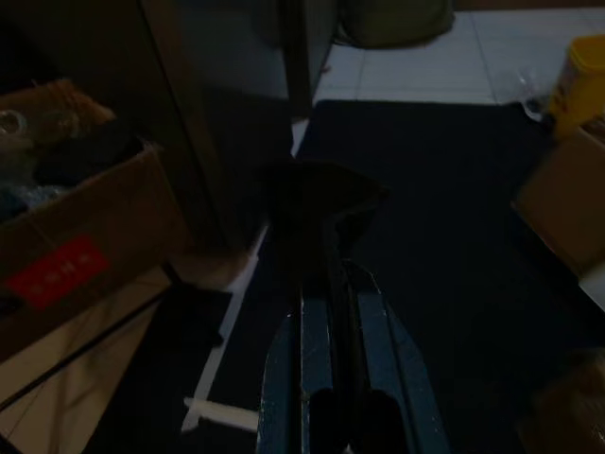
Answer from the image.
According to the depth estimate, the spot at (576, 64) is 111 cm from the camera.
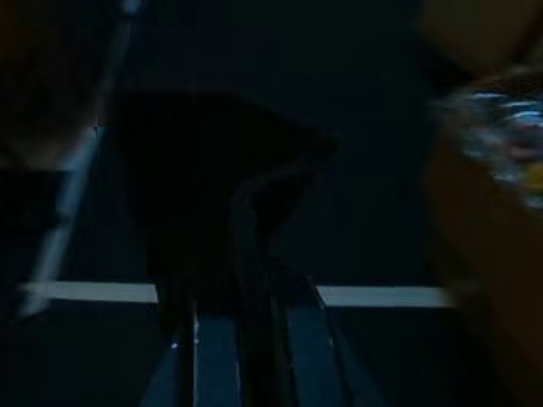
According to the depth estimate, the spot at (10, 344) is 94 cm from the camera.
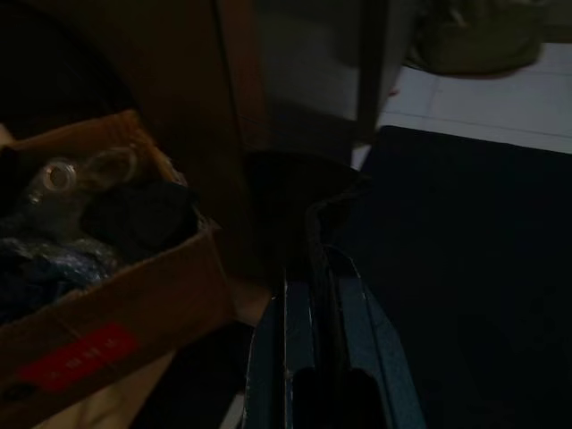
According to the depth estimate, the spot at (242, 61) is 51 cm from the camera.
